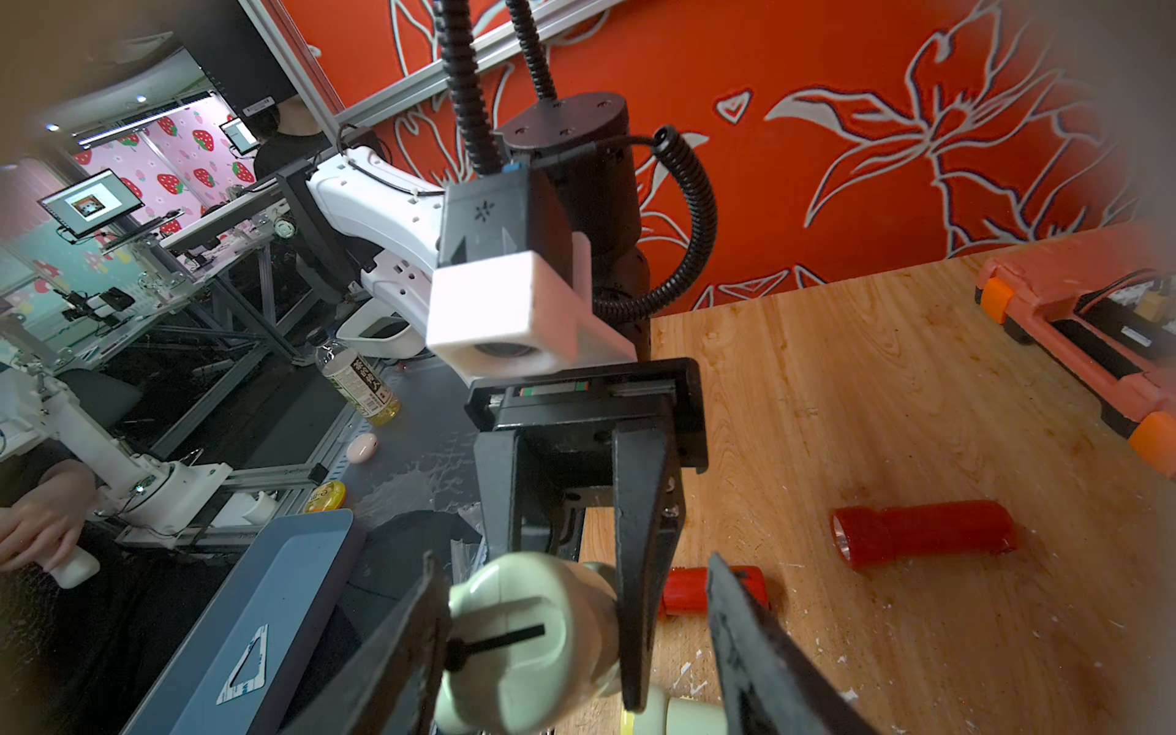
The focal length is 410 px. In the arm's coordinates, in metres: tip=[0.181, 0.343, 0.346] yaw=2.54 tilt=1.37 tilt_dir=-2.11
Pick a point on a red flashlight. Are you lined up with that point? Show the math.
Red flashlight: at (876, 537)
Where the gripper would land if it went straight down: (578, 593)
Gap right in the picture ≈ 0.162 m
Gap up in the picture ≈ 0.138 m
Picture right, in the arm's axes = (cos(yaw), sin(yaw)) = (cos(2.54), sin(2.54)) = (-0.824, 0.566)
Picture up, in the arm's axes = (-sin(yaw), cos(yaw)) = (-0.566, -0.824)
Move = gap right × picture right + gap up × picture up = 0.162 × (-0.824, 0.566) + 0.138 × (-0.566, -0.824) = (-0.212, -0.022) m
Target = tip + move = (0.181, 0.343) + (-0.212, -0.022) = (-0.031, 0.321) m
Length of the move = √((-0.212)² + (-0.022)²) = 0.213 m
Lined up (within 0.02 m)? 0.213 ≥ 0.02, so no
